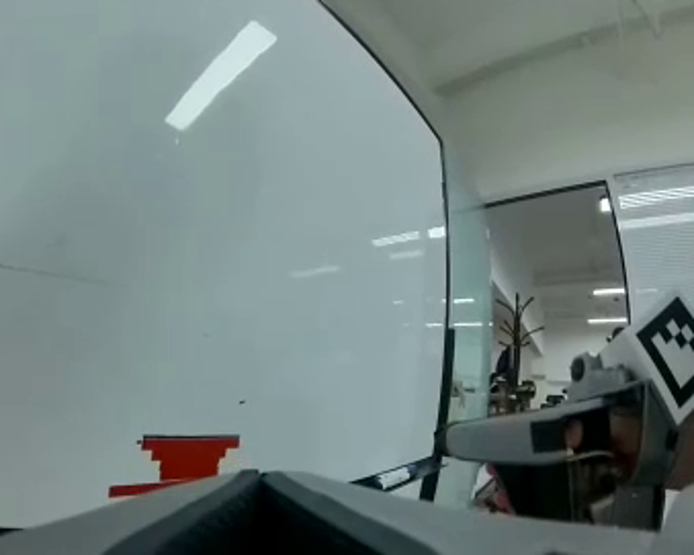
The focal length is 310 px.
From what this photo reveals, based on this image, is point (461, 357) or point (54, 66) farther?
point (461, 357)

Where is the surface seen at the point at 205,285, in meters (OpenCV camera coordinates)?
(-0.134, 0.006, 0.276)

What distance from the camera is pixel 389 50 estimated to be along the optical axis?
7.107ft

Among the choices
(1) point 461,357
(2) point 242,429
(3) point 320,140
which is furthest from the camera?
(1) point 461,357

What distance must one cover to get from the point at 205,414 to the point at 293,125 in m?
0.386

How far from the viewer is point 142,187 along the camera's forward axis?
0.775 ft

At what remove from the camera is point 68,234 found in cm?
17.9

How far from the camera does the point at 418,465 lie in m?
0.608

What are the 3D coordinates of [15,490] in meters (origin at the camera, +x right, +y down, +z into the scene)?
(-0.233, 0.153, 0.106)

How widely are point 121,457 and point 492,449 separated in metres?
0.280

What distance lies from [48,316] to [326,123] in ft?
1.514

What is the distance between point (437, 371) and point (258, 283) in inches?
21.41

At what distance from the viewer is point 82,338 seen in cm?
17.7

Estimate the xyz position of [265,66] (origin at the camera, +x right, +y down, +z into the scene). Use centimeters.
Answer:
(-9.8, -30.1, 39.2)

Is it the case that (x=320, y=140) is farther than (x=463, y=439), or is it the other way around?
(x=320, y=140)

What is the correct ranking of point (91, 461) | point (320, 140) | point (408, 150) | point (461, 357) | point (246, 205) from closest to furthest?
point (91, 461), point (246, 205), point (320, 140), point (408, 150), point (461, 357)

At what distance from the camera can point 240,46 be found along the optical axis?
14.22 inches

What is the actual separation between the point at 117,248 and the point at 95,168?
75mm

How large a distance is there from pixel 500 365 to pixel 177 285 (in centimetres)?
258.2

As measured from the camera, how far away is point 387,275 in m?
0.564

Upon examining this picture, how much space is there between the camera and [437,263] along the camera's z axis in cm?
77.7

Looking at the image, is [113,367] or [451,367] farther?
[451,367]

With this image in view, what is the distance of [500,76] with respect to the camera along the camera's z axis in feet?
8.192
